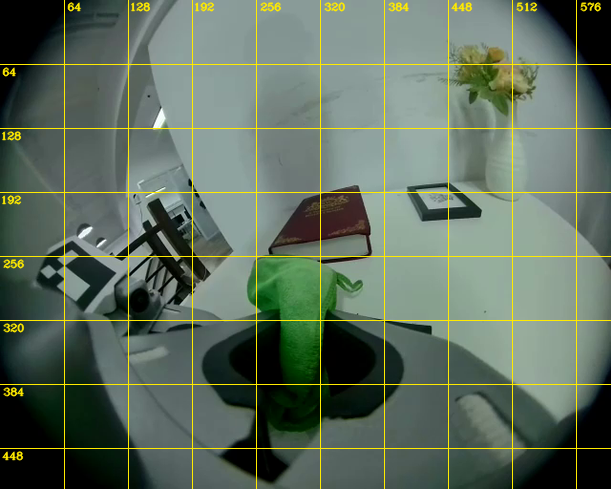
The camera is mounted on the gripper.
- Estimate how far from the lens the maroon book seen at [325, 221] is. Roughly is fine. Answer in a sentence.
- In this image, the depth of the maroon book seen at [325, 221] is roughly 23 cm.
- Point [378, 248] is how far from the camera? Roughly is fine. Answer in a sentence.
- Point [378, 248] sits 20 cm from the camera.
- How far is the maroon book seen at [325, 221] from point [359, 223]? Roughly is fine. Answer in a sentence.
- A straight line from the maroon book seen at [325, 221] to point [359, 223] would be 6 cm long.
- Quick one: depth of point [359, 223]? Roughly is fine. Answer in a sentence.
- The camera sees point [359, 223] at a depth of 19 cm.
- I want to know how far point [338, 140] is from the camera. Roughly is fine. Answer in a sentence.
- The depth at point [338, 140] is 33 cm.
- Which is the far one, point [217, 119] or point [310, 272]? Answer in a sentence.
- From the camera's viewpoint, the farther of point [217, 119] and point [310, 272] is point [217, 119].
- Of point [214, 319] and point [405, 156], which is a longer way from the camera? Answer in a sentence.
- Ranking point [214, 319] and point [405, 156] by depth, the farther comes out as point [405, 156].
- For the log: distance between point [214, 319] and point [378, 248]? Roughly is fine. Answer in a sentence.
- A straight line from point [214, 319] to point [378, 248] would be 22 cm long.
